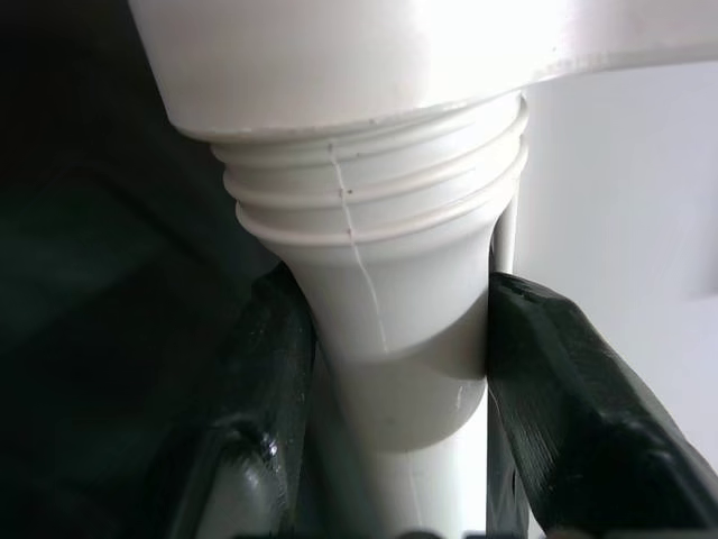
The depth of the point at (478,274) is 7.4 cm.
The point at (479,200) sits 6.2 cm from the camera.
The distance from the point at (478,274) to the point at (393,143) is 2.9 cm.
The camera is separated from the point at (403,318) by 7.2 cm.
